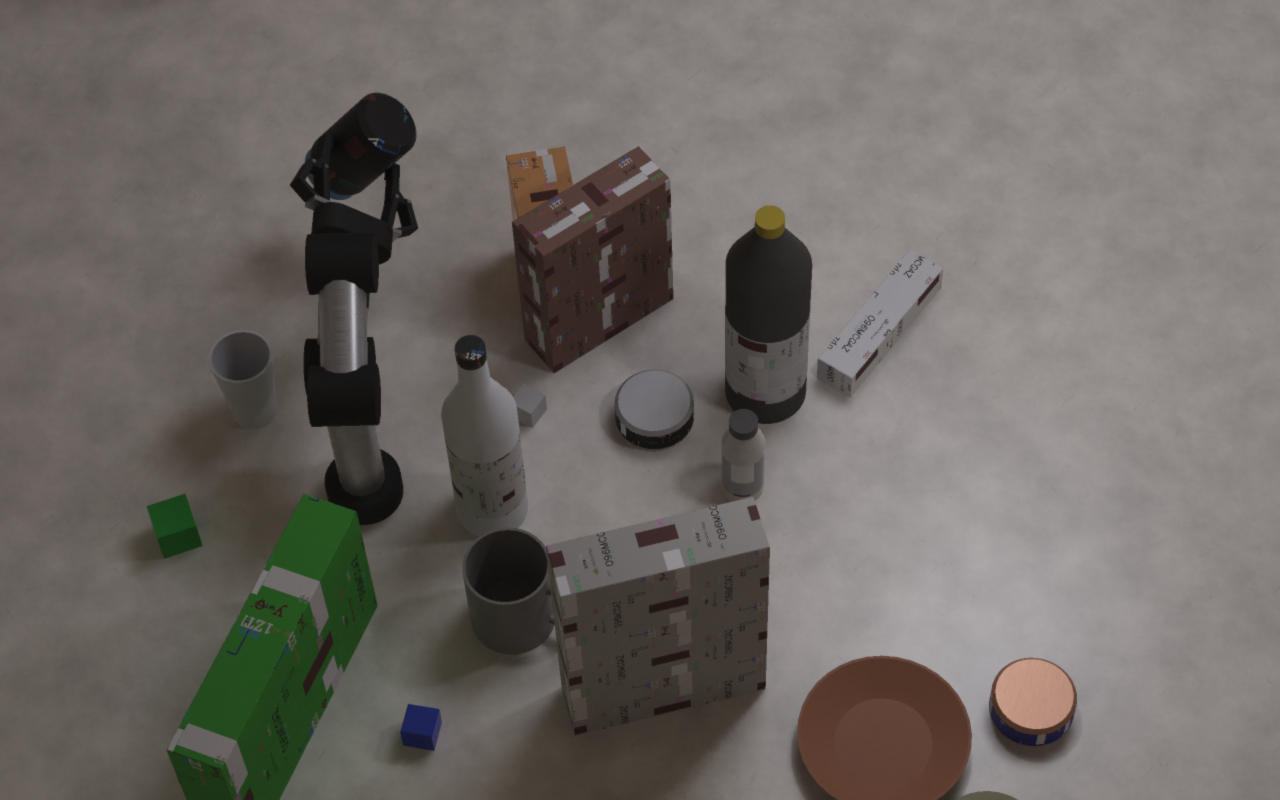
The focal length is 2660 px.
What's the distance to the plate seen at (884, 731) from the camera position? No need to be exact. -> That's 265 centimetres.
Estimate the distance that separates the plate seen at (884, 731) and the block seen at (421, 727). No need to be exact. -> 46 centimetres
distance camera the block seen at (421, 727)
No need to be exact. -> That's 264 centimetres.
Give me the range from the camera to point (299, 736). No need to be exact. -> Its depth is about 263 centimetres.
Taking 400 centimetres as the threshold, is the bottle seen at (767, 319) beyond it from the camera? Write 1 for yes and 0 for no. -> 0
